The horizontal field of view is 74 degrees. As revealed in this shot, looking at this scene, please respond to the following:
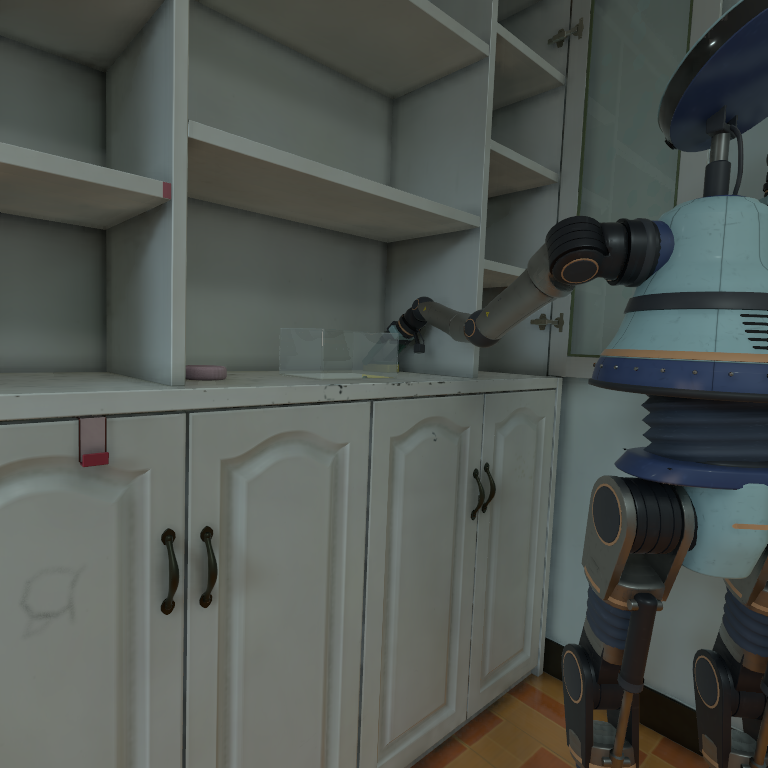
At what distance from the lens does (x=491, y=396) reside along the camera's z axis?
1.39 meters

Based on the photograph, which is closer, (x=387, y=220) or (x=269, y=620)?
(x=269, y=620)

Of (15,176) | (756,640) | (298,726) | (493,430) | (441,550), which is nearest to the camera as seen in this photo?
(15,176)

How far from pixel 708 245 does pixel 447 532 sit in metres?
0.85

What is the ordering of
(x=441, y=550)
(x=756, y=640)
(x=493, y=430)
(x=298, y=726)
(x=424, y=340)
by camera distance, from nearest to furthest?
(x=756, y=640)
(x=298, y=726)
(x=441, y=550)
(x=493, y=430)
(x=424, y=340)

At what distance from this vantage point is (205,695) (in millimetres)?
878

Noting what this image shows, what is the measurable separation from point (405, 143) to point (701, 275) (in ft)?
3.32

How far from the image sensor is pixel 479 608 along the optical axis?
143.1 centimetres

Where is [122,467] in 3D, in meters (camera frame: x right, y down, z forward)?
(-0.385, 0.123, 0.755)

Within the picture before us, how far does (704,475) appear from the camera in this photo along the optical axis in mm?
775

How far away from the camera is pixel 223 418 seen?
85.8 cm

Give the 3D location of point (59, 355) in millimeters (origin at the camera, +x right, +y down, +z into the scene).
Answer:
(-651, -57, 1028)

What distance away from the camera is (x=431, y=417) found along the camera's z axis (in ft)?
4.02

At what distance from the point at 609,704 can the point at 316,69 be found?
1619 mm

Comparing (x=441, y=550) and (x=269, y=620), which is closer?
(x=269, y=620)

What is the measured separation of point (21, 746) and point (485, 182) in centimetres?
143.4

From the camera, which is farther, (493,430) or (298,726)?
(493,430)

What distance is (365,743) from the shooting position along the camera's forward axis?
1160 mm

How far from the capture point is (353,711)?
1.12 meters

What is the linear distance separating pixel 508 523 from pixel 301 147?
47.27 inches

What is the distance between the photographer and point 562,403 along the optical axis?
5.478ft

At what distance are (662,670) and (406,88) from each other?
183.9 cm

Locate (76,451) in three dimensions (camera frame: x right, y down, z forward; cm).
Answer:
(-42.7, 9.4, 71.2)
